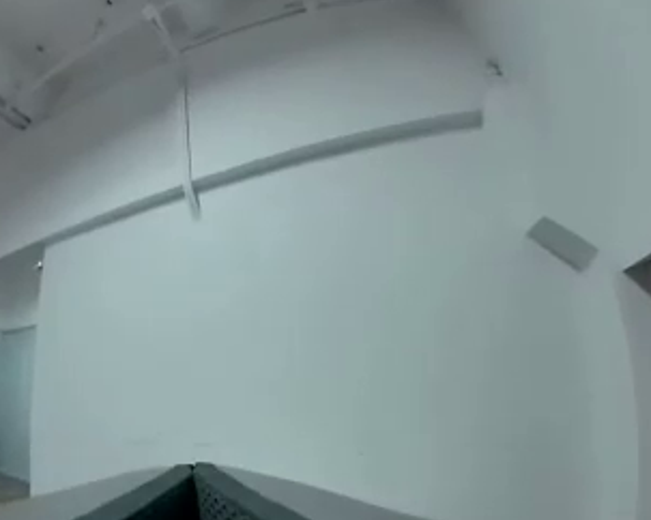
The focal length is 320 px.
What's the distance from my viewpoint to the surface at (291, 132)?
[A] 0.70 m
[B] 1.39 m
[B] 1.39 m
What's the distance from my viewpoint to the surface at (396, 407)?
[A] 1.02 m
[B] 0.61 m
[A] 1.02 m
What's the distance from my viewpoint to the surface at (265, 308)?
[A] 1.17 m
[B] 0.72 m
[A] 1.17 m
